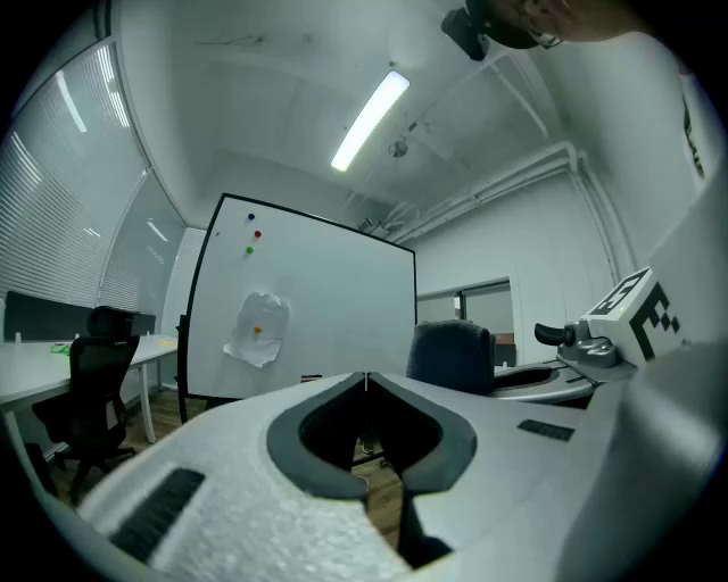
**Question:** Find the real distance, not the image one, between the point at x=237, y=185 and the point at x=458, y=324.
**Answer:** 129.5 inches.

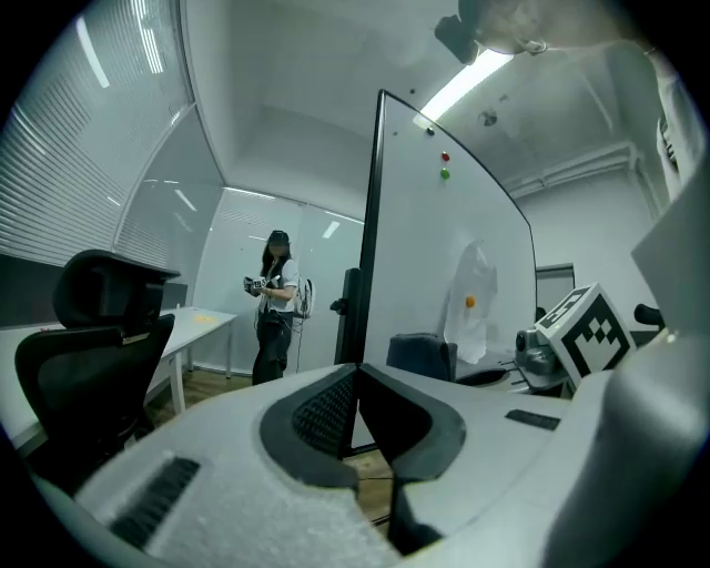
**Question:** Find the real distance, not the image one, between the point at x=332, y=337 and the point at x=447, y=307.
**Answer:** 77.7 inches.

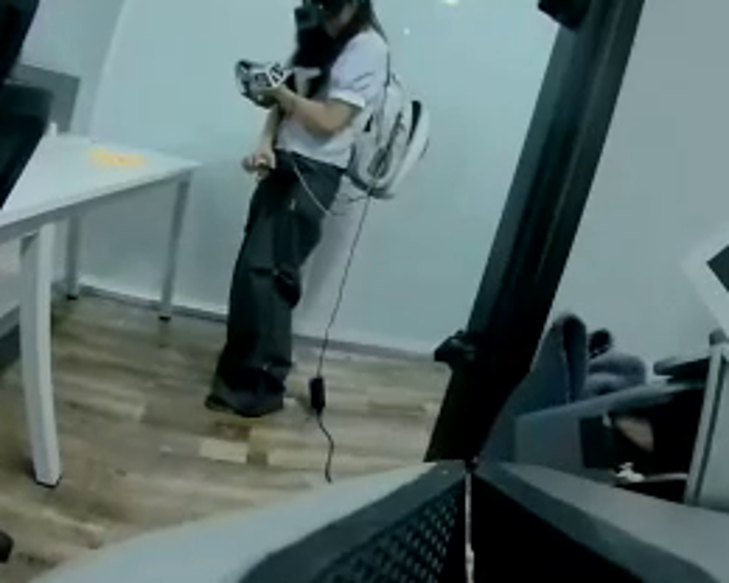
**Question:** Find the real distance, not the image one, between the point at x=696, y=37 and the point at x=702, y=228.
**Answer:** 5.0 inches.

